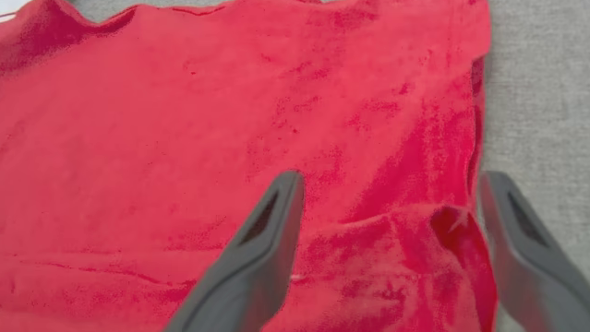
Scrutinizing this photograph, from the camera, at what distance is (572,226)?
123 millimetres

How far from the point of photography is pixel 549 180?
0.438 ft

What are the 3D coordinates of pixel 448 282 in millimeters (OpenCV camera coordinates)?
(43, 33, 123)

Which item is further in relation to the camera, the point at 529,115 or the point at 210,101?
the point at 210,101

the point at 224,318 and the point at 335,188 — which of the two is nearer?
the point at 224,318

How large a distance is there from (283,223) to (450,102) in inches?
3.70

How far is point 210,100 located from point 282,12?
5.7cm

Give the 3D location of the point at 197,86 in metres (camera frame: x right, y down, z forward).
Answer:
(-0.044, -0.037, 0.221)

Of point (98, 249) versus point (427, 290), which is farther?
point (98, 249)

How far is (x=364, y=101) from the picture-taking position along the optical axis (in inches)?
6.90

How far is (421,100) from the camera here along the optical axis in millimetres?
163

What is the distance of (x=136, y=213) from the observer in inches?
7.20

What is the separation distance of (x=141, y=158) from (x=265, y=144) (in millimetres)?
55

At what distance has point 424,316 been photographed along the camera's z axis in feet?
0.40

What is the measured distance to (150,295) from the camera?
0.509 feet

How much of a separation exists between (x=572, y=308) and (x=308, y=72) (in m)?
0.15

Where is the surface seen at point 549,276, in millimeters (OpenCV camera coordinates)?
(42, 18, 68)

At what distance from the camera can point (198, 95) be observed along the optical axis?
0.708 feet

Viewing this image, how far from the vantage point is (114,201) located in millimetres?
191

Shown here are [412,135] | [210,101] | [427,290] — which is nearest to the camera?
[427,290]

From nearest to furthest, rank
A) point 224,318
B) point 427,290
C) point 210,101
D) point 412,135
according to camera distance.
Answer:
point 224,318, point 427,290, point 412,135, point 210,101

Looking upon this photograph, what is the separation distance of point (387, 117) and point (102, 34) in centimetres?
19.0

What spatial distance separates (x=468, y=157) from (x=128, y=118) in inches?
6.07
